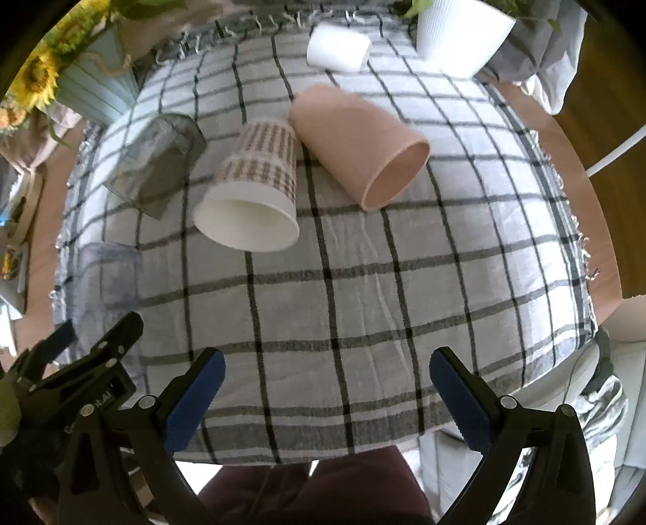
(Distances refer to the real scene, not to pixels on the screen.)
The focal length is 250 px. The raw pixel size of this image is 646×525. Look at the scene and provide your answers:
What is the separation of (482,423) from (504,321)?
6.82 inches

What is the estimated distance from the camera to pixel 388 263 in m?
0.195

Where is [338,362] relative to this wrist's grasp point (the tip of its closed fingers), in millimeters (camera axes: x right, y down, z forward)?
(8, 27, 51)

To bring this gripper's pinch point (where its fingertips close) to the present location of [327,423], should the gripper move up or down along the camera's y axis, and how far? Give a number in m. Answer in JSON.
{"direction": "down", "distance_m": 0.077}

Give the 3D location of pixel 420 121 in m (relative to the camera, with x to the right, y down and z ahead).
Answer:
(0.106, -0.176, 0.226)

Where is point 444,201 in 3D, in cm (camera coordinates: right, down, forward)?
(11.0, -7.1, 20.7)

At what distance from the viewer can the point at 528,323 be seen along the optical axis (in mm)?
186

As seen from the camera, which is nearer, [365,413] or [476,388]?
[476,388]

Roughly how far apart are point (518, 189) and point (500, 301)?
0.143 metres

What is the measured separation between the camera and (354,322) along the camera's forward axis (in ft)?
0.610

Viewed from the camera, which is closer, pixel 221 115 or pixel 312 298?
pixel 312 298

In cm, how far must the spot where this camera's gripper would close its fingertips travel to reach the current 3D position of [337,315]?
5.8

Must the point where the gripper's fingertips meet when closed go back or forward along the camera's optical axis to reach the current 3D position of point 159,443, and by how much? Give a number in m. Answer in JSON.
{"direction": "back", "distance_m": 0.084}

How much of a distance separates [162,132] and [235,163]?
0.107 metres

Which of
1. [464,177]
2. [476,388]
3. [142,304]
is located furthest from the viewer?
[464,177]

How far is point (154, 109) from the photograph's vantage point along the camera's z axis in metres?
0.230

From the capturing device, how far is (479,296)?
0.191 m

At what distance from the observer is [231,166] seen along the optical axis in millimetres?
140

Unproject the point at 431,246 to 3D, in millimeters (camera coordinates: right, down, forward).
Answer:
(90, -27, 198)

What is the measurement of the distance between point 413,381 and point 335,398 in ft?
0.208

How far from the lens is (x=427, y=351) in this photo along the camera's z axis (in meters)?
0.182

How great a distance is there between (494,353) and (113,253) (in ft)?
1.287

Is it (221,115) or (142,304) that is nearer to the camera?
(142,304)

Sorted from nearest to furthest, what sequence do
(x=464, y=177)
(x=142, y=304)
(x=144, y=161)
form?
(x=144, y=161) < (x=142, y=304) < (x=464, y=177)

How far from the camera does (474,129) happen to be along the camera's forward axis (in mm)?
228

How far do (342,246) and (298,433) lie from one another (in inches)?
6.09

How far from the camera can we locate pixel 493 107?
240mm
